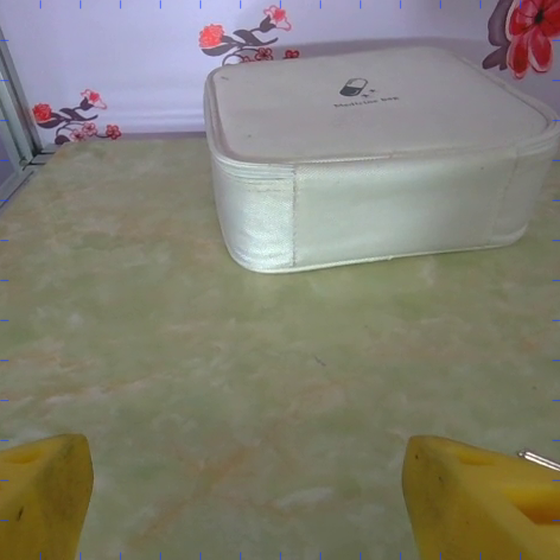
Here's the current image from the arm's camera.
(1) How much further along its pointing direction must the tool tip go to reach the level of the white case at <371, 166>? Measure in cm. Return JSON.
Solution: {"result_cm": 24.4}
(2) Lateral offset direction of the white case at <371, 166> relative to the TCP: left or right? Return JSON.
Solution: {"result": "right"}
